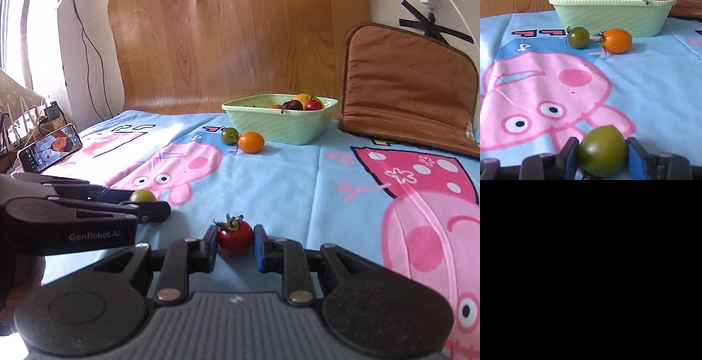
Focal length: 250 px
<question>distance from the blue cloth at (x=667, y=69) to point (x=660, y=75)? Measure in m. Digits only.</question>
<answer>0.016</answer>
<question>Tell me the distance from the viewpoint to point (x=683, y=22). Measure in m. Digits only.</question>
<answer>0.387</answer>
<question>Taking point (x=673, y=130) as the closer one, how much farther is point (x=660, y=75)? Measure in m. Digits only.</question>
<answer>0.064</answer>
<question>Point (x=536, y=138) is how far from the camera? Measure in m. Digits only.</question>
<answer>0.178</answer>
